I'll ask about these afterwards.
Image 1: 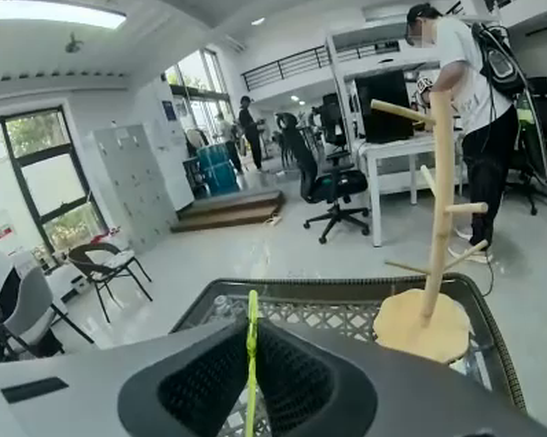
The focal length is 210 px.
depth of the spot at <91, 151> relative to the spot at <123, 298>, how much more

Approx. 40 centimetres.

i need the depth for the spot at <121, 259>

Approx. 146 centimetres.

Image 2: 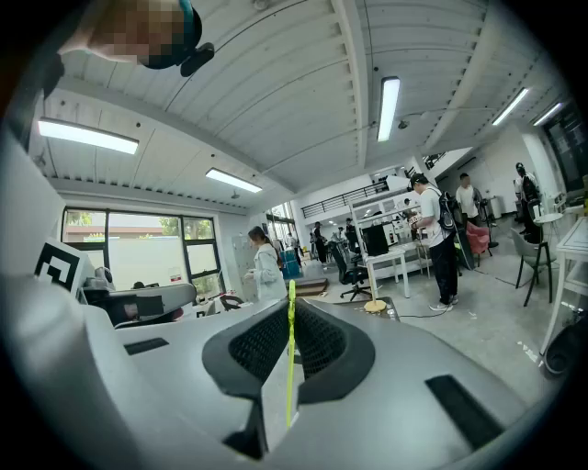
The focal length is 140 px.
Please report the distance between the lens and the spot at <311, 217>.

Approx. 590 centimetres.

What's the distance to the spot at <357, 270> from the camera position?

Approx. 224 centimetres.

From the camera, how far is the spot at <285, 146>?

Approx. 204 centimetres.

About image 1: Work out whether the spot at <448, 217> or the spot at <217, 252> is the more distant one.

The spot at <217, 252>.

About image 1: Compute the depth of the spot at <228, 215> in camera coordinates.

Approx. 273 centimetres.

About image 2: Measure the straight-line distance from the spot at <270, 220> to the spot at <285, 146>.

Approx. 374 centimetres.

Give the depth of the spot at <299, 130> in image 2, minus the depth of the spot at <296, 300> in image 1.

131 centimetres.

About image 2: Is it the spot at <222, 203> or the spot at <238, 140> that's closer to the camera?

The spot at <238, 140>.

